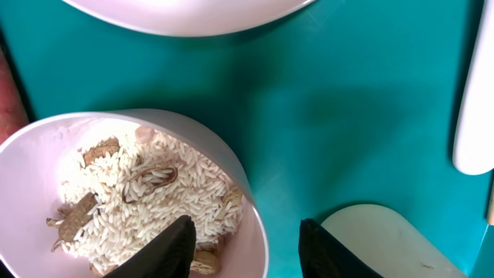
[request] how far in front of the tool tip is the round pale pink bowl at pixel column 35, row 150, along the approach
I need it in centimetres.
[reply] 2.0 centimeters
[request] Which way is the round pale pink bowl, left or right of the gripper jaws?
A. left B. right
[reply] A
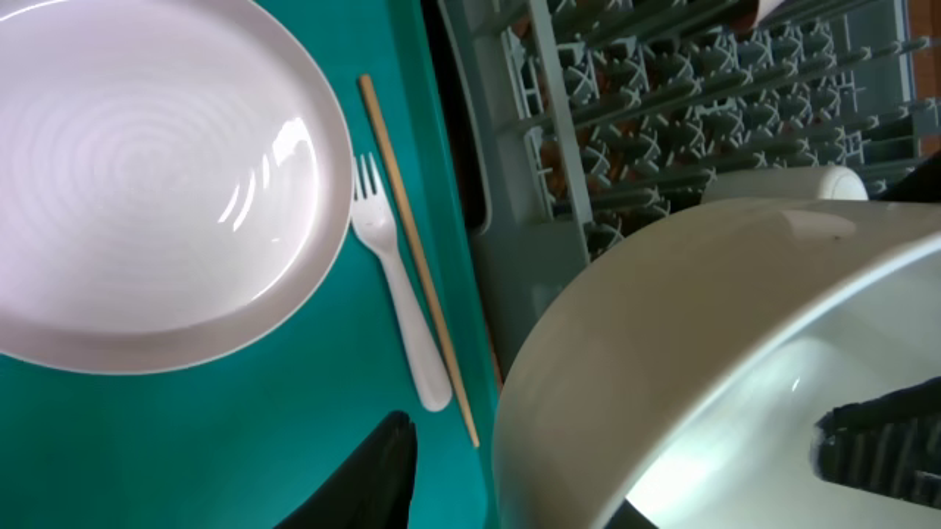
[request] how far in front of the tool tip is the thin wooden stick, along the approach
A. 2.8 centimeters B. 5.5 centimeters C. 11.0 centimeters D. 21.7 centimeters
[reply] D
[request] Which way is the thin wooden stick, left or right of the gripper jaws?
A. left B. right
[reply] A
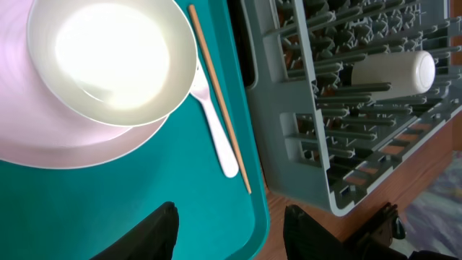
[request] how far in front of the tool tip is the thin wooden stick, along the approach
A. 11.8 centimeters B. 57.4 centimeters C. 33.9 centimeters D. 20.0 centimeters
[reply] D
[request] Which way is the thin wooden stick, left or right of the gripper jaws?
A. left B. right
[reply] A
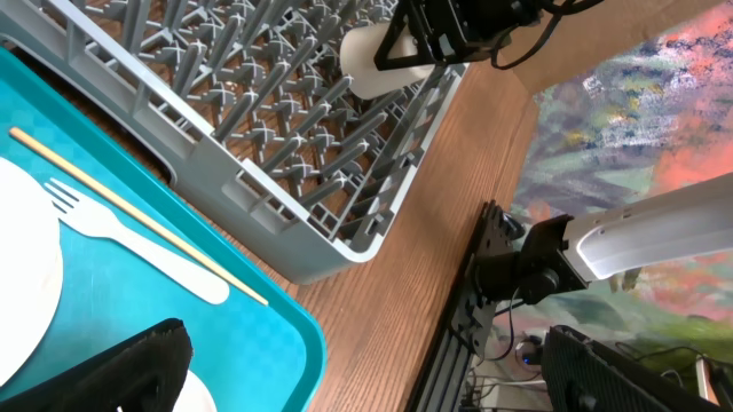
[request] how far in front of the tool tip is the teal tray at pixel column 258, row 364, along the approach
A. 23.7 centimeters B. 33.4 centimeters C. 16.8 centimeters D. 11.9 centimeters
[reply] C
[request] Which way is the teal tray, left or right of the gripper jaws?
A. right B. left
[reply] B
